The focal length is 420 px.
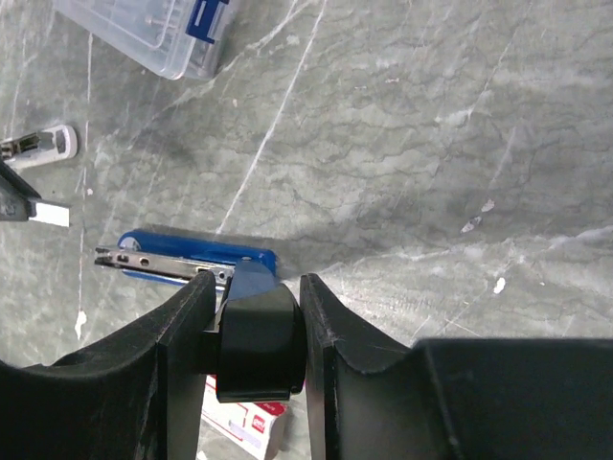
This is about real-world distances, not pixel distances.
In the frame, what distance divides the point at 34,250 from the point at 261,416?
313 mm

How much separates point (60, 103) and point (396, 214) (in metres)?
0.32

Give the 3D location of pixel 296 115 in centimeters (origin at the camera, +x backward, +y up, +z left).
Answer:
(-24.9, 6.9, 0.7)

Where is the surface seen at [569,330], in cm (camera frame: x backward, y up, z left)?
(-19.7, -4.5, -11.9)

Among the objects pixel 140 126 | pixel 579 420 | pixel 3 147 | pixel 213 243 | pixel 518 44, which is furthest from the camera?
pixel 3 147

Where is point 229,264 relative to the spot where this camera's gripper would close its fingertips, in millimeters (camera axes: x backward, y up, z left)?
(-128, -5, 35)

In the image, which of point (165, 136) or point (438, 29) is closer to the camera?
point (438, 29)

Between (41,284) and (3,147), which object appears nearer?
(3,147)

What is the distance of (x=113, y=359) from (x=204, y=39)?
0.22m

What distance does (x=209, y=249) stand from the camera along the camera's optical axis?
0.29 m

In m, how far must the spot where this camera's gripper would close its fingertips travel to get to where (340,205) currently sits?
0.11

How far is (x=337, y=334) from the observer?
8.6cm

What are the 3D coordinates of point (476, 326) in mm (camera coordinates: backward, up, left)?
(-216, -48, -85)

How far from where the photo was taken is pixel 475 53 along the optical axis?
20.0 cm

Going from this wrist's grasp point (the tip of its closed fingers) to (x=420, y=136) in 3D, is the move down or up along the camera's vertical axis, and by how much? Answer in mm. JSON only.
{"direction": "up", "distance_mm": 66}

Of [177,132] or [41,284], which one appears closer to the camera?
[177,132]

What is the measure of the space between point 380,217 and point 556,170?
8.3 centimetres

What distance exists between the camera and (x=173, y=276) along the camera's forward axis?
0.968ft

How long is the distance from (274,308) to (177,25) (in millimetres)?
186

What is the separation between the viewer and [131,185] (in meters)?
0.33

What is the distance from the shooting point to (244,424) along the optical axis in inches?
10.87

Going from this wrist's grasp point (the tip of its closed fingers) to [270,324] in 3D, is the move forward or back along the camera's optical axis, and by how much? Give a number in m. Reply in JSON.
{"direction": "back", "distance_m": 0.034}

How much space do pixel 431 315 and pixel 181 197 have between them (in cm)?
19.0

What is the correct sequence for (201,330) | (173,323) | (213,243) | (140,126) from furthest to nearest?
1. (140,126)
2. (213,243)
3. (201,330)
4. (173,323)

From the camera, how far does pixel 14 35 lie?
388 mm

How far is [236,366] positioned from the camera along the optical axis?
110mm

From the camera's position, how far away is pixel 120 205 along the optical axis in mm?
339
